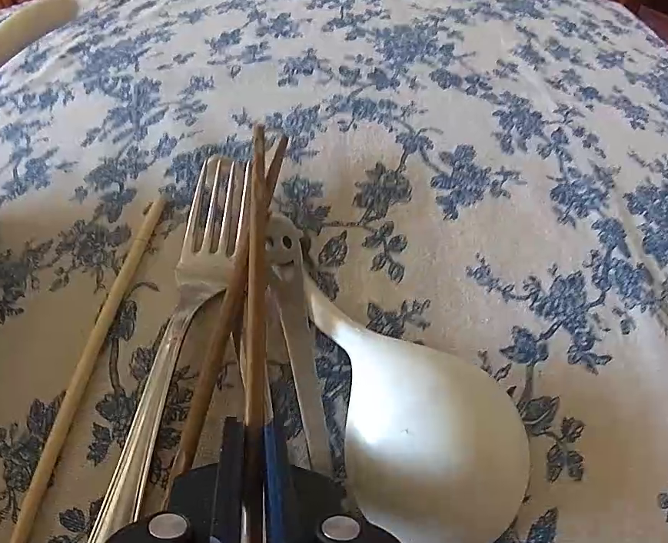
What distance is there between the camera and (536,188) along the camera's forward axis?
0.690ft

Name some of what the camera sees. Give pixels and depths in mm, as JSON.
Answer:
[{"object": "white spoon", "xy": [423, 437], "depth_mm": 113}, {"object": "light chopstick", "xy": [101, 337], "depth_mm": 154}, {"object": "dark brown chopstick", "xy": [255, 276], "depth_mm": 152}, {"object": "metal fork", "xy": [209, 237], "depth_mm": 185}]

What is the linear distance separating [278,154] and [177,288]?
8.4cm

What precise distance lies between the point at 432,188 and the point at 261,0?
0.992 feet

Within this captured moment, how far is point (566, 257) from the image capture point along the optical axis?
182mm

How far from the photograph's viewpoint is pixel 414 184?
0.21 meters

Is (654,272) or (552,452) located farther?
(654,272)

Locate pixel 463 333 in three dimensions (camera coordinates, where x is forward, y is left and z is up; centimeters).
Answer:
(15.9, -4.5, -2.0)

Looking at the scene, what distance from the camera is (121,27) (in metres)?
0.37

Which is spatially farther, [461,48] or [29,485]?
[461,48]

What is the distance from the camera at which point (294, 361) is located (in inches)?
5.96

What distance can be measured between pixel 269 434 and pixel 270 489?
0.02m

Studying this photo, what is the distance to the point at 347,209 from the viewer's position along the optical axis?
19.8 centimetres

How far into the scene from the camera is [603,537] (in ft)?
0.37

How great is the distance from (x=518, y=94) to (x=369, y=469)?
0.25 meters

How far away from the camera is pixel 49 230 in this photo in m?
0.19

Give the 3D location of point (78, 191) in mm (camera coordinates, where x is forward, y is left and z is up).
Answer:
(212, 127, 43)

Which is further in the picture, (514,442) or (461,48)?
(461,48)
